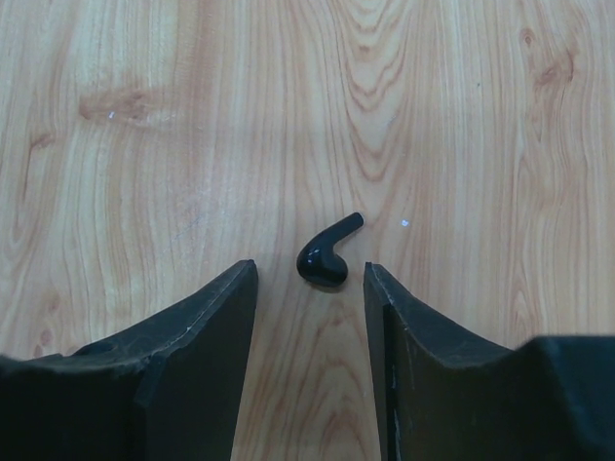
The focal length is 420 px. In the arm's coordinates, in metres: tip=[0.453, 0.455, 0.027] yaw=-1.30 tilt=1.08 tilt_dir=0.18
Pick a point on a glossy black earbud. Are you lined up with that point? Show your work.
Glossy black earbud: at (322, 266)
Spot straight below the gripper: (307, 276)
Error right in the image ≈ 0.006 m
Error up in the image ≈ 0.003 m
Image right, in the arm's axes = (cos(yaw), sin(yaw)) = (cos(-1.30), sin(-1.30)) = (0.267, -0.964)
Image up, in the arm's axes = (-sin(yaw), cos(yaw)) = (0.964, 0.267)
Move = error right × image right + error up × image up = 0.006 × (0.267, -0.964) + 0.003 × (0.964, 0.267) = (0.004, -0.005) m
New position = tip + move = (0.453, 0.455) + (0.004, -0.005) = (0.457, 0.450) m
Distance to move = √(0.004² + (-0.005)²) = 0.006 m
Lined up (within 0.02 m)? 0.006 < 0.02, so yes
